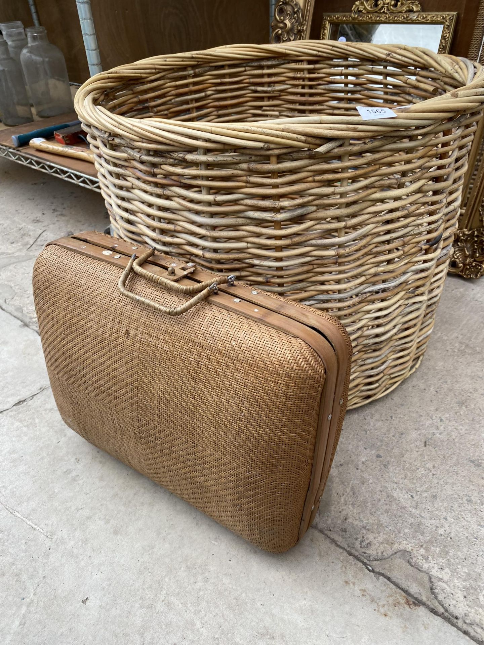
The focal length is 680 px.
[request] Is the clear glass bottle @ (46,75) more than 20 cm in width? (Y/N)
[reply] N
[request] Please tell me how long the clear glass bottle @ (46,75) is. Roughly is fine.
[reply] 28 cm
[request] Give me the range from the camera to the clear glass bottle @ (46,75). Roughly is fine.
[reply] 210 cm
